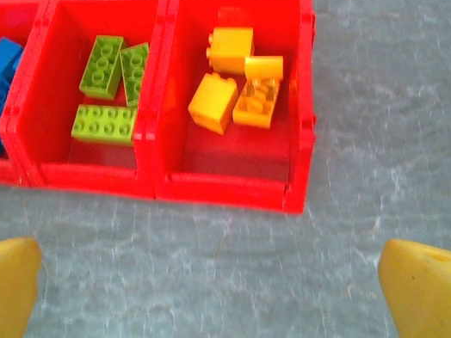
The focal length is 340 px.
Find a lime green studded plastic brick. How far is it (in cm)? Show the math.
Position in the image: (98, 123)
Edges: (102, 142), (105, 106)
Apparent size = √((105 − 102)² + (142 − 106)²) = 36 px
Physical size ≈ 3.6 cm
Depth = focal length × physical size ÷ apparent size = 340 × 3.6 ÷ 36 = 34.0 cm
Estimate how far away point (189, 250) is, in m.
0.294
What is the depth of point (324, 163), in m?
0.299
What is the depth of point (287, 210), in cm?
26.2
